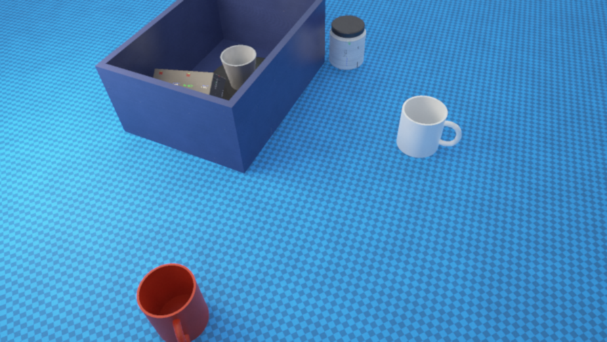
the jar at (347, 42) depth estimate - 40.4 in
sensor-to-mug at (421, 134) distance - 33.4 in
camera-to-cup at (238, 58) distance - 41.0 in
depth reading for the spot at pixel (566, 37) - 45.4 in
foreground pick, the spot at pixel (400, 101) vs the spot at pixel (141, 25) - the spot at pixel (400, 101)
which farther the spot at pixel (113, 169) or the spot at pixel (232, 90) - the spot at pixel (232, 90)
